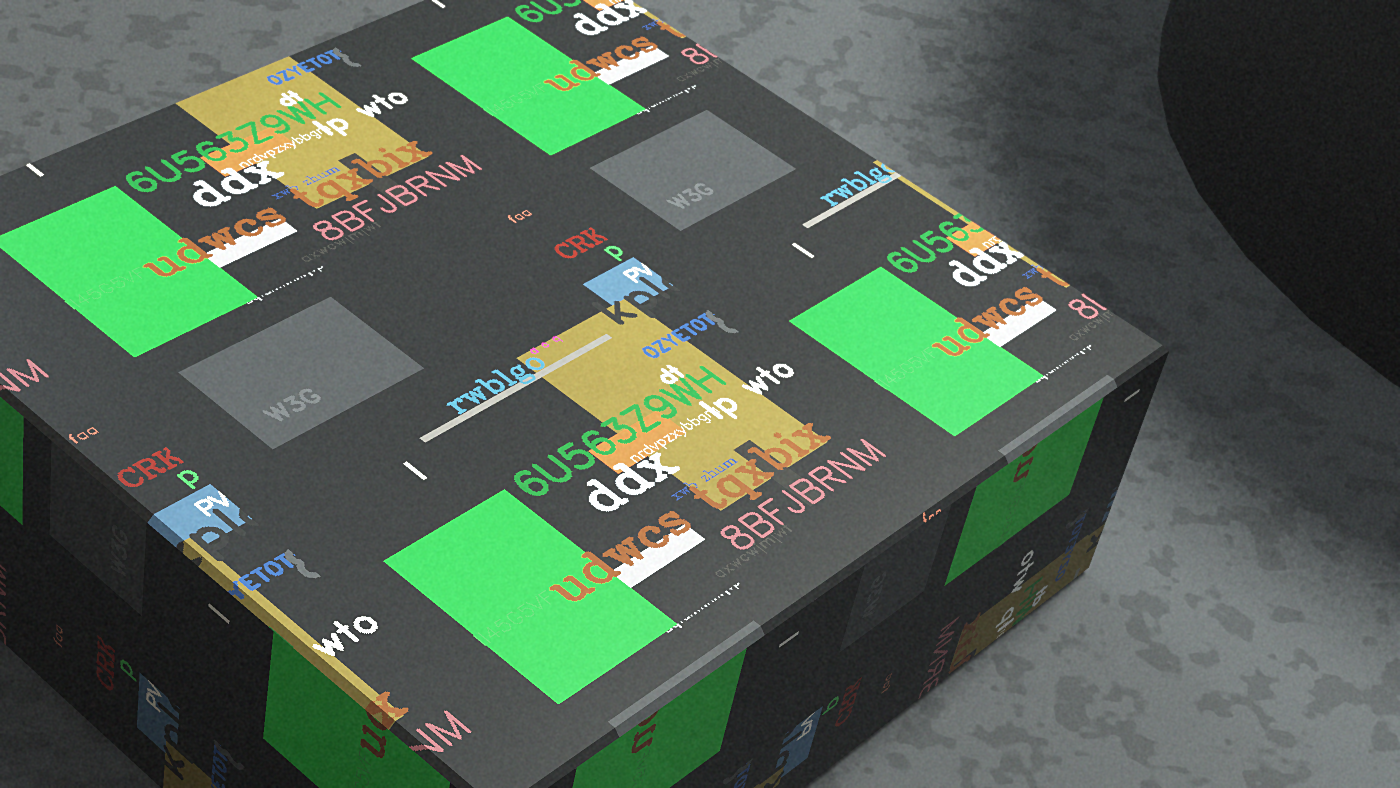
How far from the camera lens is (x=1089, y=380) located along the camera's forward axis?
0.33 m

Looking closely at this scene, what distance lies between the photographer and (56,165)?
328 mm

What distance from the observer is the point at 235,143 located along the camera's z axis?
1.107ft

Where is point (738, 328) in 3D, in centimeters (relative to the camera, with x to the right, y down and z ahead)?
(0.5, -0.8, 32.6)

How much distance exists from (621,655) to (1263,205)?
18.1cm

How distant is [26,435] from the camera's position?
0.29 meters

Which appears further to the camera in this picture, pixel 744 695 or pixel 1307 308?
pixel 1307 308

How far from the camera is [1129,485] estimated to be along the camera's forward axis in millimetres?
380

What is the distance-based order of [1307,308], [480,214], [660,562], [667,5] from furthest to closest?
[667,5]
[1307,308]
[480,214]
[660,562]

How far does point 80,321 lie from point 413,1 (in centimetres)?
15.0

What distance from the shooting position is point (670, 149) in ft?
1.16

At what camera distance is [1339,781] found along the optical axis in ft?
1.12

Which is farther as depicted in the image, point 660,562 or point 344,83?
point 344,83

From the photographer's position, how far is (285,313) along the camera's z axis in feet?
1.03

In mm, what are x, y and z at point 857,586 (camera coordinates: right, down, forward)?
(18, 22, 301)

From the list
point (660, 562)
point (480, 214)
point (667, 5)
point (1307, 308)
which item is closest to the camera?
point (660, 562)

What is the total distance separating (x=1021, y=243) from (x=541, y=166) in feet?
0.34

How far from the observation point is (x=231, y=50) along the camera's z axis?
1.390 ft

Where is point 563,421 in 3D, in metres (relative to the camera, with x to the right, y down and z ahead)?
(-0.016, 0.003, 0.308)

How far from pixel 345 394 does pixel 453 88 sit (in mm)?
65

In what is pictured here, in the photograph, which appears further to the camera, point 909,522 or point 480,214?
point 480,214

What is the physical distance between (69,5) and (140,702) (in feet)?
0.53

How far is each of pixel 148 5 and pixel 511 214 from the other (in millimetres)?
120
